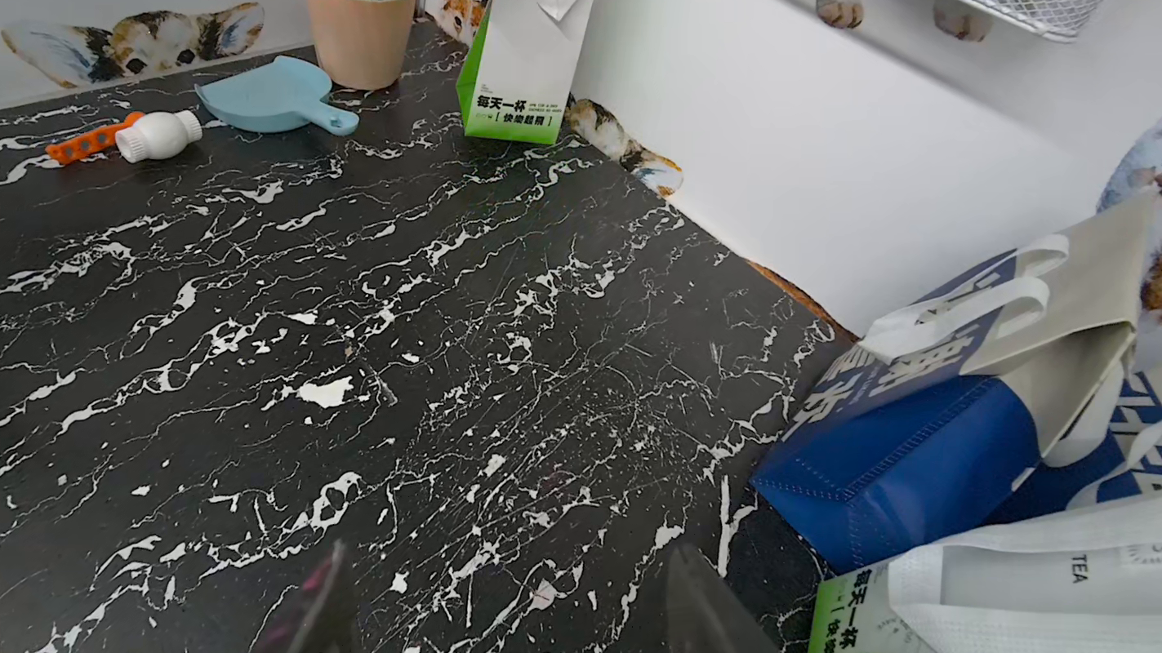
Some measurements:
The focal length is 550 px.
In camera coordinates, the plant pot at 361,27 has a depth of 26 inches.
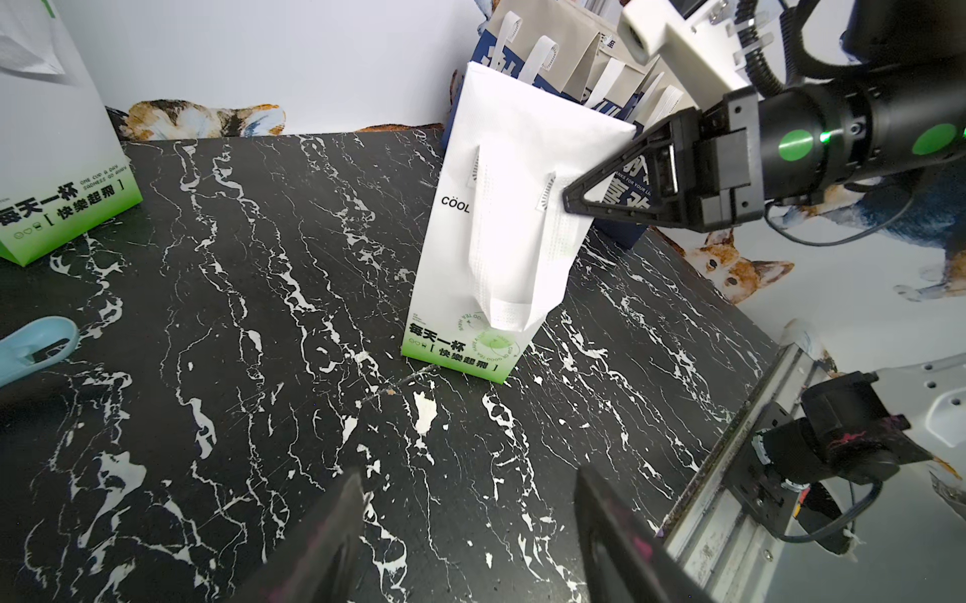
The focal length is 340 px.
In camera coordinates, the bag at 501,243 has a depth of 10 inches.
